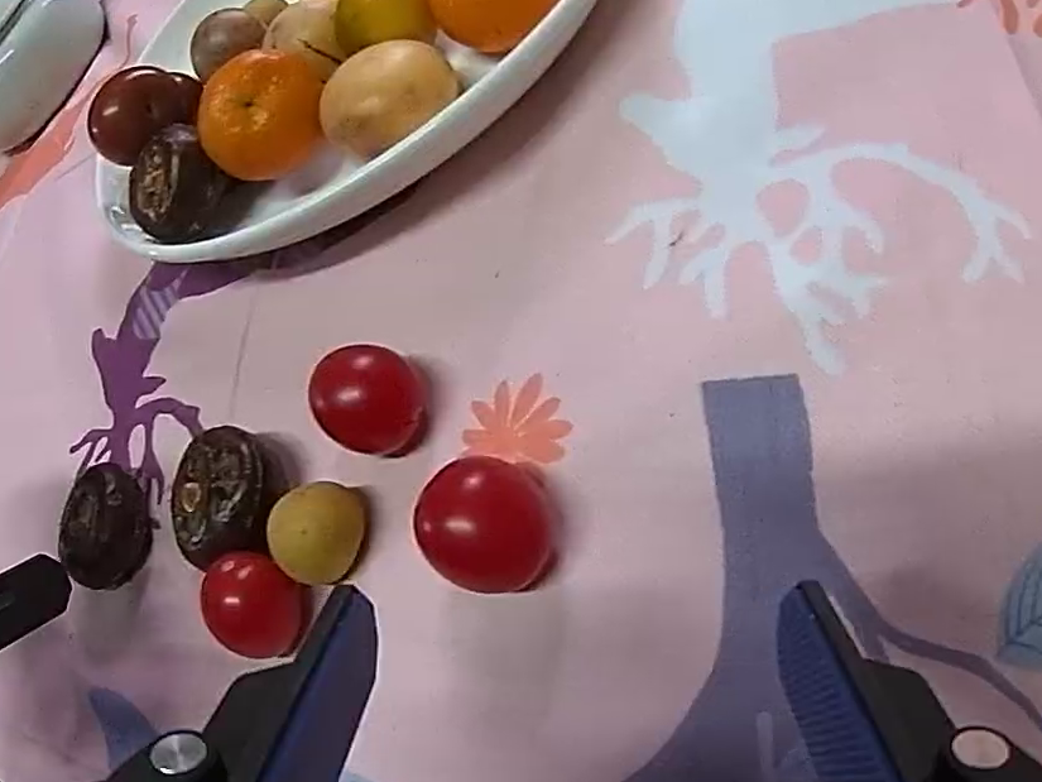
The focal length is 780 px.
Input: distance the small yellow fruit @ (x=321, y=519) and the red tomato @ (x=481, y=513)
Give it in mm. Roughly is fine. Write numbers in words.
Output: Fifty millimetres.
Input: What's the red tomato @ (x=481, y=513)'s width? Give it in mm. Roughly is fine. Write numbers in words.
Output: Thirty-two millimetres.
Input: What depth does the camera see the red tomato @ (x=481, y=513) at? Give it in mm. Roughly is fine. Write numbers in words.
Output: One hundred sixty-nine millimetres.
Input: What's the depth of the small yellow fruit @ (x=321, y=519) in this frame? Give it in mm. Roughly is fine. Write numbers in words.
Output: One hundred ninety-one millimetres.
